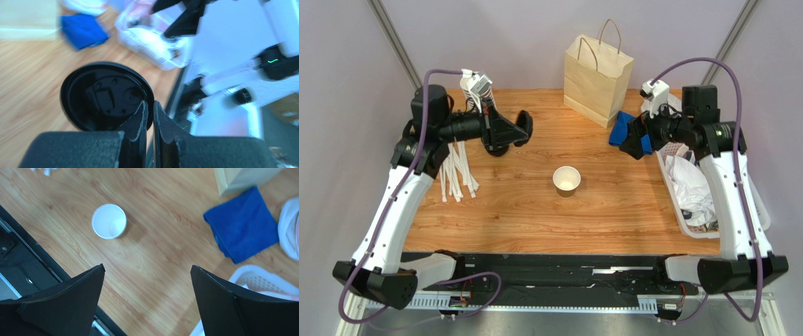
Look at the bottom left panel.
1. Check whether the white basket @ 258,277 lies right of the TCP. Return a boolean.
True
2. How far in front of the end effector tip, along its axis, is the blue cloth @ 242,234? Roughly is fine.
21 centimeters.
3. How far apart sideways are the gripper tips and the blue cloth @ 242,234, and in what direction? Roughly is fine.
Right: 25 centimeters.
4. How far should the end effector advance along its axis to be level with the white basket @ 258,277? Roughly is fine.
9 centimeters.
